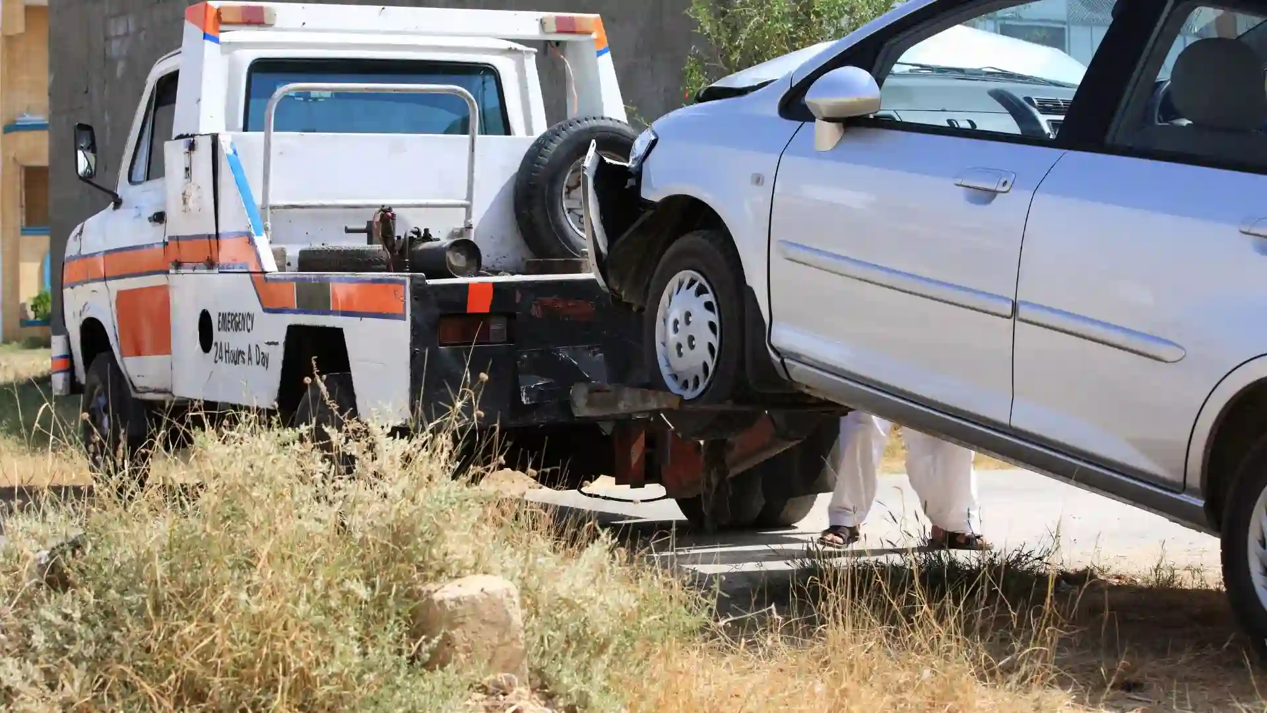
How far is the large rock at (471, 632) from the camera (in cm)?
821.9
